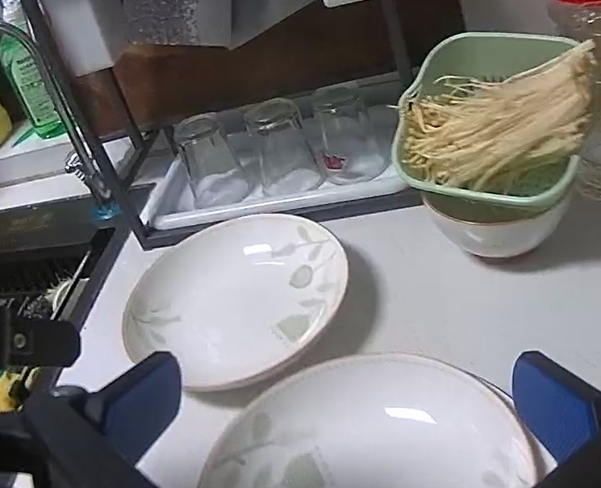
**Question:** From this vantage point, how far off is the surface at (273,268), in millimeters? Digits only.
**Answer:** 505

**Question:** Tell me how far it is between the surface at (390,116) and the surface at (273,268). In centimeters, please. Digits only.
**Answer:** 21.1

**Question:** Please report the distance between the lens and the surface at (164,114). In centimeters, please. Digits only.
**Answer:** 60.3

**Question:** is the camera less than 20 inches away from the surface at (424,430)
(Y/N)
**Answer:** Y.

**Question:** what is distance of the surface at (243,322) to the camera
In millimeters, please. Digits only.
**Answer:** 471

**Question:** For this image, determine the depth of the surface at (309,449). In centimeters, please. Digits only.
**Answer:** 35.2

